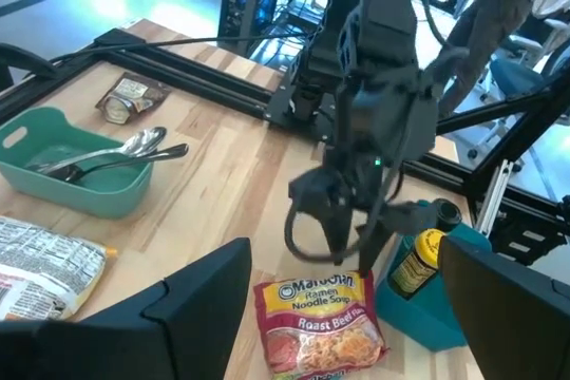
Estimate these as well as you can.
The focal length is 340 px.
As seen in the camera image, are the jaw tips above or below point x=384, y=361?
above

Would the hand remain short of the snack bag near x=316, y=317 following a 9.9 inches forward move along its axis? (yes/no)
no

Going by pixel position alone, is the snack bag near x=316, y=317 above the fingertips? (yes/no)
no

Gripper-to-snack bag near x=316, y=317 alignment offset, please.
0.6 inches left, 7.5 inches down

